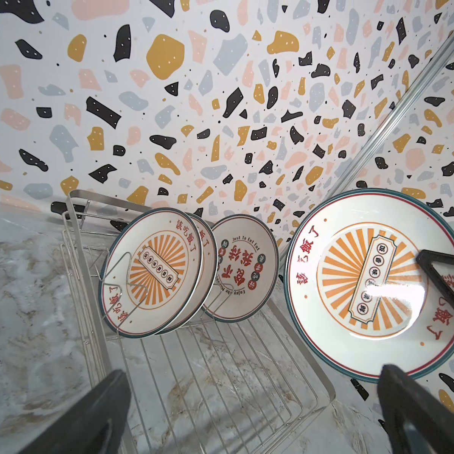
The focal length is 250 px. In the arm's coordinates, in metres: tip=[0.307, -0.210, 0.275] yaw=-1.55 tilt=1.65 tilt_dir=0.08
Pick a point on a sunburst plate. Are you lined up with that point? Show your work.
Sunburst plate: at (376, 284)
Going straight down, the gripper lands: below the picture
Offset right in the picture ≈ 0.156 m
Offset up in the picture ≈ 0.182 m
Picture right, in the arm's axes = (cos(yaw), sin(yaw)) = (cos(-1.55), sin(-1.55)) = (0.021, -1.000)
Picture up, in the arm's axes = (-sin(yaw), cos(yaw)) = (1.000, 0.021)
Move = offset right · picture right + offset up · picture up = 0.156 · (0.021, -1.000) + 0.182 · (1.000, 0.021) = (0.185, -0.152) m
New position = tip + move = (0.307, -0.210) + (0.185, -0.152) = (0.492, -0.362) m
Length of the move = √(0.185² + (-0.152)²) = 0.239 m
Lined up (within 0.02 m)? 0.239 ≥ 0.02, so no
